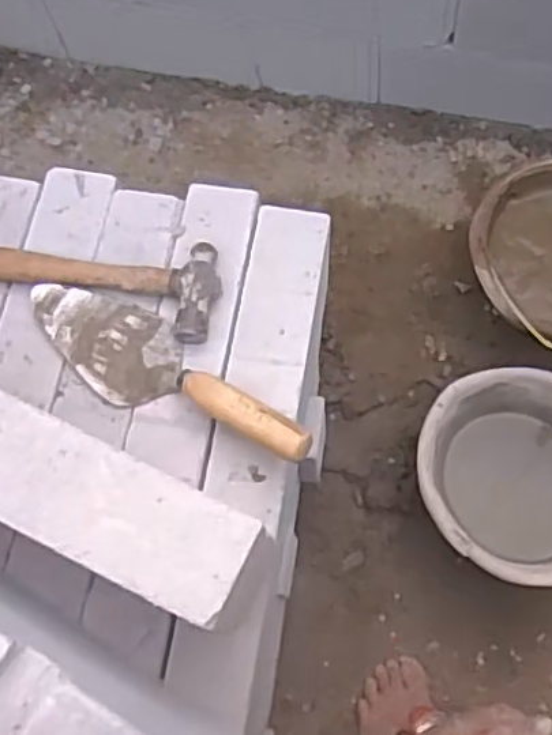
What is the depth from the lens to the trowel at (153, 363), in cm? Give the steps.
Edge pixels: (67, 286), (291, 460)
True span parallel to the image plane: about 26.0 cm
Span in the image = sqrt((291 - 67)^2 + (460 - 286)^2) = 284 px
Focal length: about 810 px
Distance from the camera = focal length * true span / span in the image = 810 * 26.0 / 284 = 74.2 cm
